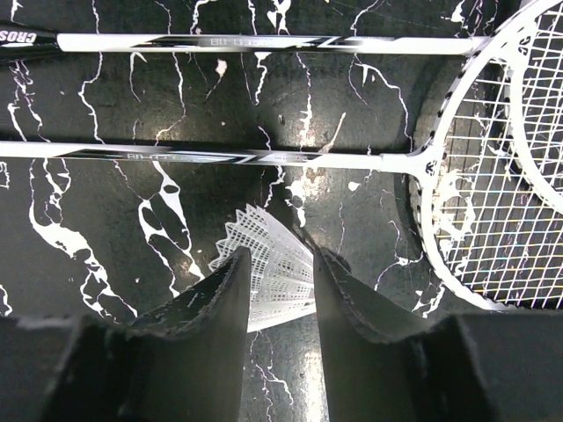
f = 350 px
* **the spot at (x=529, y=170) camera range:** 18.8 centimetres
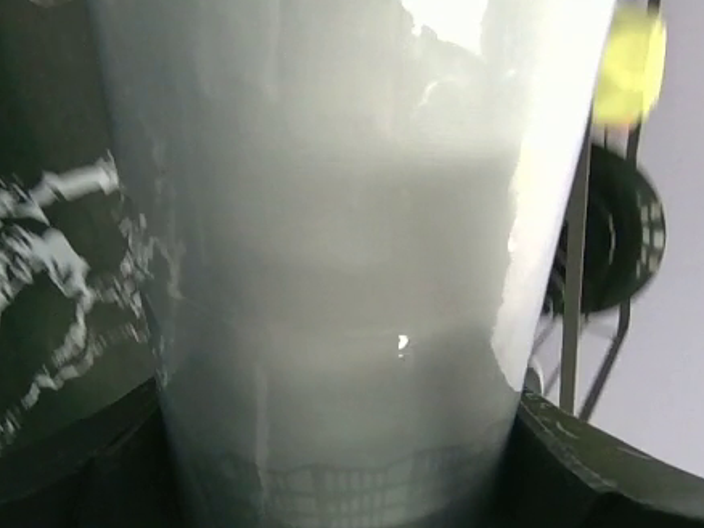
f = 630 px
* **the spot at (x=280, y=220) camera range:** 6.9 centimetres
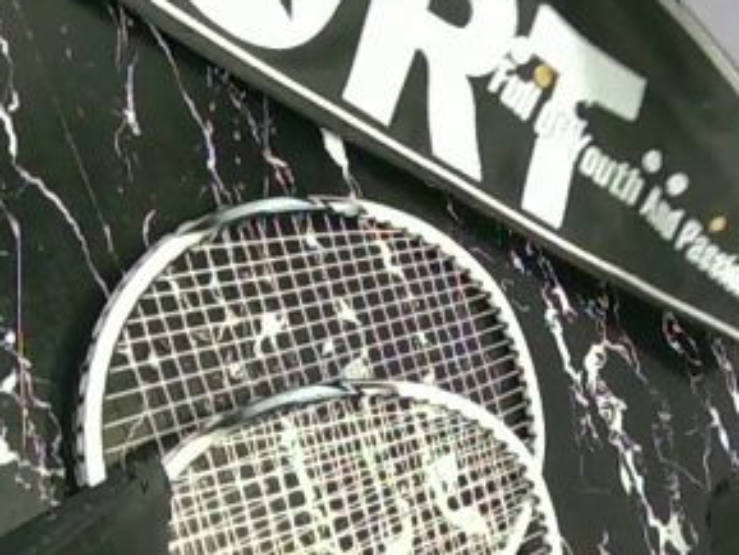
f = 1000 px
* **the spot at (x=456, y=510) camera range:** 44.4 centimetres
